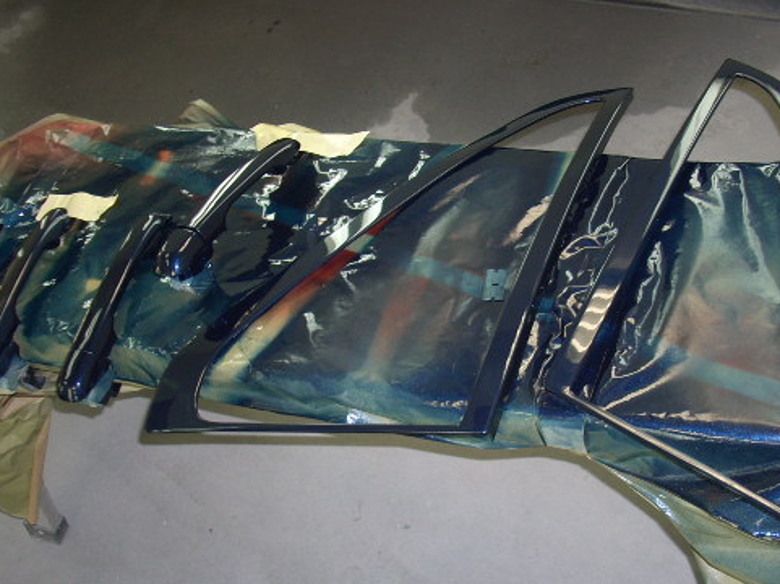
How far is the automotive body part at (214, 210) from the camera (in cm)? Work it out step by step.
Edges: (283, 138), (165, 276)
Real size ≈ 20.0 cm
Size in pixels = √((283 − 165)² + (276 − 138)²) = 182 px
Focal length ≈ 1110 px
Distance = focal length × real size ÷ size in pixels = 1110 × 20.0 ÷ 182 = 122.0 cm
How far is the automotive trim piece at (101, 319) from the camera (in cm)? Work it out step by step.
Edges: (153, 213), (69, 403)
Real size ≈ 21.3 cm
Size in pixels = √((153 − 69)² + (403 − 213)²) = 208 px
Distance = focal length × real size ÷ size in pixels = 1110 × 21.3 ÷ 208 = 113.7 cm
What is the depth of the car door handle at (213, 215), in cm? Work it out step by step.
Edges: (281, 138), (164, 276)
Real size ≈ 20.0 cm
Size in pixels = √((281 − 164)² + (276 − 138)²) = 181 px
Distance = focal length × real size ÷ size in pixels = 1110 × 20.0 ÷ 181 = 122.7 cm
